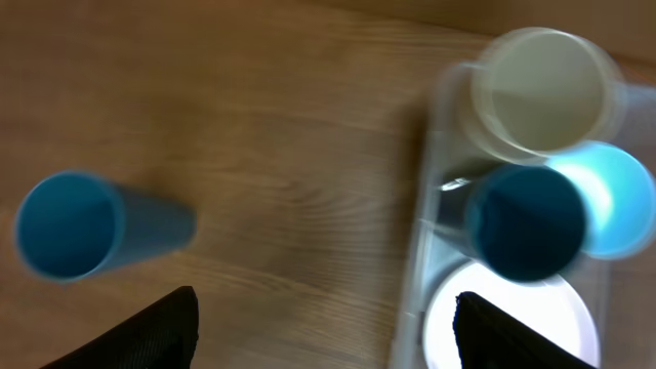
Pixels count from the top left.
> vector from the fingertips to the dark blue cup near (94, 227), camera axes (x right, y down, z forward), in cm?
[-23.8, 0.8, 24.1]
